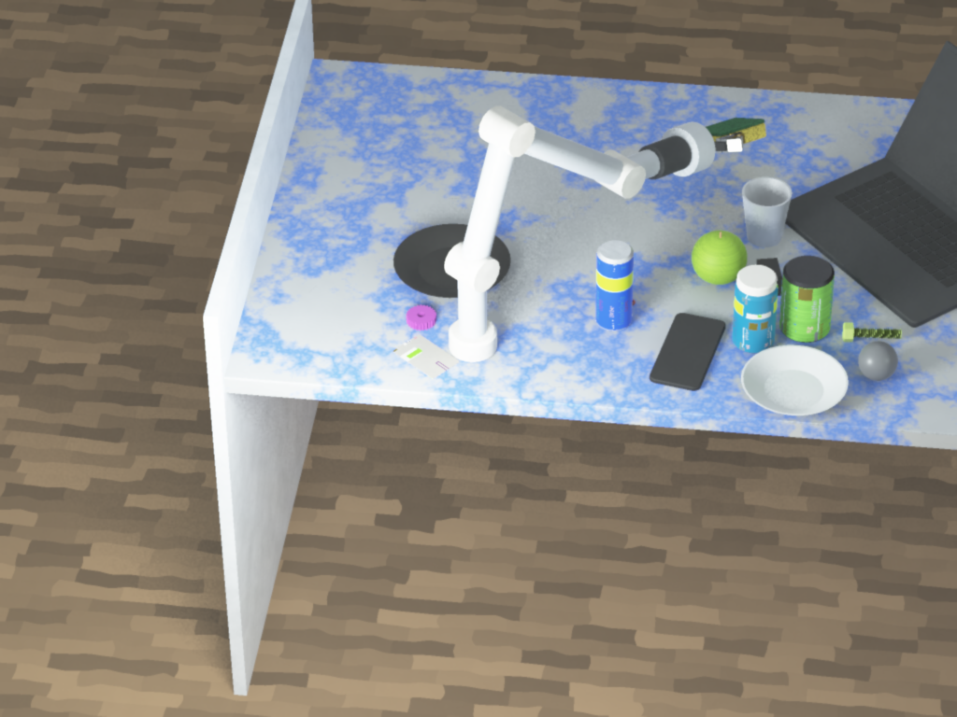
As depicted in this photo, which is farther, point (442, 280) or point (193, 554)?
point (193, 554)

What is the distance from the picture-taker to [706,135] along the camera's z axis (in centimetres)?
502.1

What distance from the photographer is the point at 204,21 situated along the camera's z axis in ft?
21.721

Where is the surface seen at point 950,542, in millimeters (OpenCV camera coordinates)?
(772, 302, 5491)

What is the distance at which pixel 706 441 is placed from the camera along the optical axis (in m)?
5.682

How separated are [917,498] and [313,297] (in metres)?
1.192

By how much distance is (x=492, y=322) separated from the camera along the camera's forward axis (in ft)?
15.959

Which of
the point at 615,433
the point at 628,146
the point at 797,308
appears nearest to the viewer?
the point at 797,308

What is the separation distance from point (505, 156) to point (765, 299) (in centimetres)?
43.6

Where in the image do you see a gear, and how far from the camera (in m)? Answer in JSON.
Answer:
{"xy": [421, 317], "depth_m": 4.904}

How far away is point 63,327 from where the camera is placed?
592.1cm

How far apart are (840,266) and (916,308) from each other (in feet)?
0.478

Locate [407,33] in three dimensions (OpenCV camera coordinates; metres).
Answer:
(-0.140, -0.639, 6.586)

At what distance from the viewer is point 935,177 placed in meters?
5.113

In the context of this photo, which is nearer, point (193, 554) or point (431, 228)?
point (431, 228)

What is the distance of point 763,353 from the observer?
482.4 cm

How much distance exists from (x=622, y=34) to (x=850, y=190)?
1.532 metres

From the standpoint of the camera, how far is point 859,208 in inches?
200.32

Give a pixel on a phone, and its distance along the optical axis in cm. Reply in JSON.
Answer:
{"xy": [687, 351], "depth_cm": 484.9}
